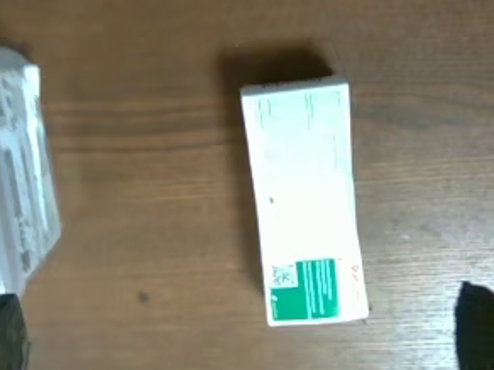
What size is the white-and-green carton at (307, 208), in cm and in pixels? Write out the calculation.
Real size ≈ 12.3 cm
Opposite edges: (293, 83), (320, 323)
Apparent size = √((320 − 293)² + (323 − 83)²) = 242 px
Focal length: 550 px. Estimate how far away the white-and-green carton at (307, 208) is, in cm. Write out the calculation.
Depth = focal length × real size ÷ apparent size = 550 × 12.3 ÷ 242 = 28.0 cm
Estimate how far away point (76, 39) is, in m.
0.289
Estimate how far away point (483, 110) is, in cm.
28.4
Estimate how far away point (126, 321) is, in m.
0.312
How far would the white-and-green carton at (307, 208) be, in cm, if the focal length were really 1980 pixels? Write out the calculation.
Depth = focal length × real size ÷ apparent size = 1980 × 12.3 ÷ 242 = 100.6 cm
